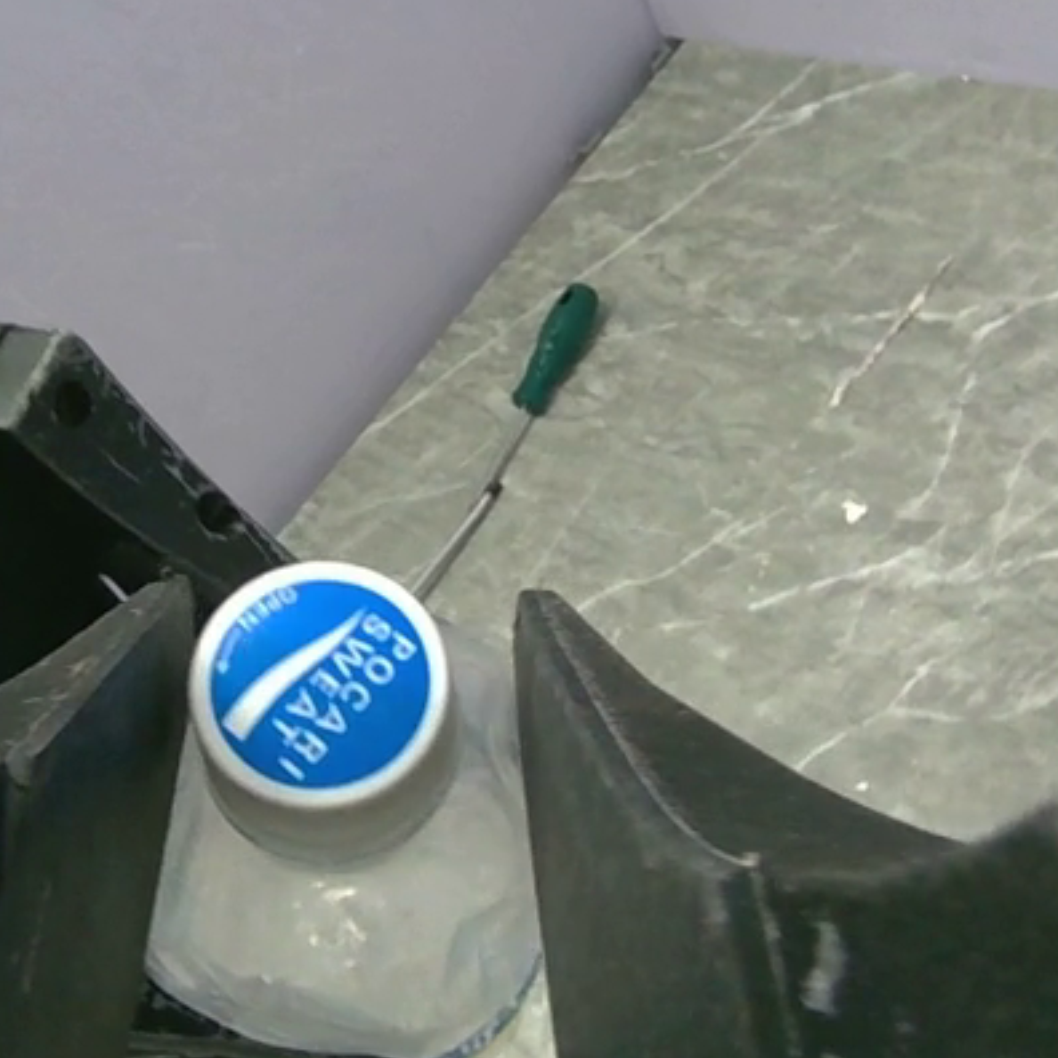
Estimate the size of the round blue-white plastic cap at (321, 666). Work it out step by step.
Actual size ≈ 3.4 cm
Opposite edges: (321, 562), (321, 861)
Size in pixels = 861 - 562 = 299 px
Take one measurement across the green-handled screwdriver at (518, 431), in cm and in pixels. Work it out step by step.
Actual size ≈ 18.6 cm
Opposite edges: (456, 560), (589, 286)
Size in pixels = √((589 - 456)² + (560 - 286)²) = 305 px
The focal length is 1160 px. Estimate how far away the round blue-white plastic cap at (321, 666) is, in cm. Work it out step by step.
Distance = focal length × actual size / size in pixels = 1160 × 3.4 / 299 = 13.2 cm
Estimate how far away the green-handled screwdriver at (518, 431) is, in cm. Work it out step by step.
Distance = focal length × actual size / size in pixels = 1160 × 18.6 / 305 = 70.7 cm
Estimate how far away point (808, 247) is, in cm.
66.5
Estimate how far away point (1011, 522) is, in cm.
51.9
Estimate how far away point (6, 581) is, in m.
0.190
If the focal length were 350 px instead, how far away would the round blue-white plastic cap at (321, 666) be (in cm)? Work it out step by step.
Distance = focal length × actual size / size in pixels = 350 × 3.4 / 299 = 4.0 cm
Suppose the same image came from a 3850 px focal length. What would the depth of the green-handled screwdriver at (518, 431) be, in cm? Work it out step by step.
Distance = focal length × actual size / size in pixels = 3850 × 18.6 / 305 = 234.8 cm
